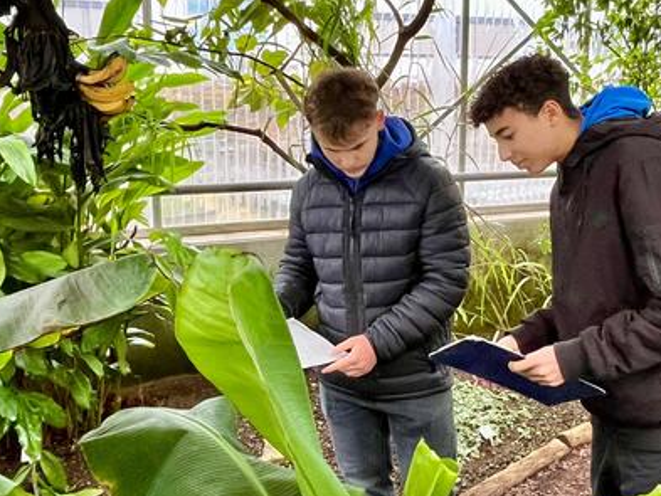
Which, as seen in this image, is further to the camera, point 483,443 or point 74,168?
point 483,443

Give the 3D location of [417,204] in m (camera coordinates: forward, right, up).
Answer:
(1.45, 0.17, 0.09)

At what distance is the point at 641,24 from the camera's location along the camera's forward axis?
2.59 metres

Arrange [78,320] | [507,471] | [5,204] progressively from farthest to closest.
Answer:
[507,471]
[5,204]
[78,320]

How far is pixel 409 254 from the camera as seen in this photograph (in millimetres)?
1480

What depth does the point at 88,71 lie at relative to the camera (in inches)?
16.8

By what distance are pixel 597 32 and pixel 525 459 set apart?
1645 millimetres

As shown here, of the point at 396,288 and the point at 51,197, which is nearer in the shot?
the point at 396,288

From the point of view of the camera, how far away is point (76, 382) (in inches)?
78.1

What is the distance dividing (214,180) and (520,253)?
4.71 ft

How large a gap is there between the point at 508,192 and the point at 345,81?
2655mm

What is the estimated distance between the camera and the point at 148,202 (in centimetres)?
295

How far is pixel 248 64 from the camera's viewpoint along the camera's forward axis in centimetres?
249

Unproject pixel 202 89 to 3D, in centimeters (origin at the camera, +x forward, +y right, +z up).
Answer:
(298, -51, 63)

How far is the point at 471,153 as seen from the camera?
363 cm

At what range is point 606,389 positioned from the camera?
1148mm

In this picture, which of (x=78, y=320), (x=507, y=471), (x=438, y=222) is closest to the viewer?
(x=78, y=320)

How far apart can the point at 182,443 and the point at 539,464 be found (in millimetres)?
1741

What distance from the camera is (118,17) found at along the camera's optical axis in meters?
1.50

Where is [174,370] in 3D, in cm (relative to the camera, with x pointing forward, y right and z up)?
(286, -60, -47)

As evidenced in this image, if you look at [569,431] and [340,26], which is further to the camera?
[569,431]

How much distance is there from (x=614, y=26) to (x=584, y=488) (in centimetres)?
165

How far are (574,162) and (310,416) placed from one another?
85cm
